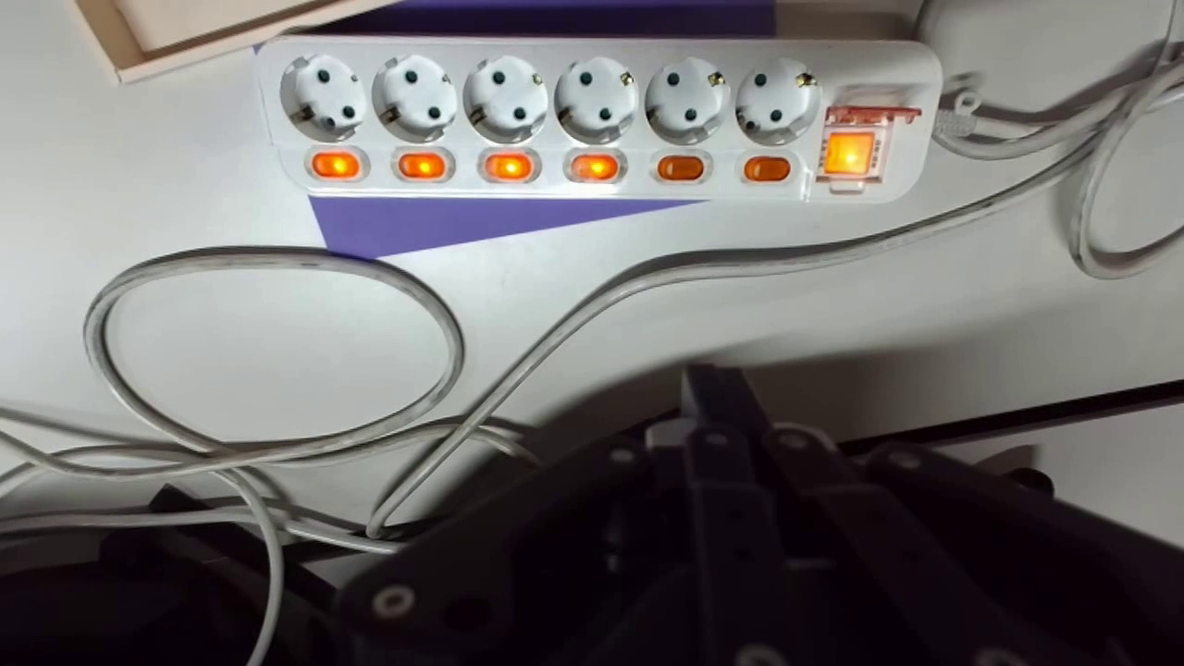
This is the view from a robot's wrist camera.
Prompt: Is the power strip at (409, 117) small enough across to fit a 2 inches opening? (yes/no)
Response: no

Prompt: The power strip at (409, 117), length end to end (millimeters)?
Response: 310 millimeters

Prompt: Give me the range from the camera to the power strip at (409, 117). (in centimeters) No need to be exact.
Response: 33 centimeters

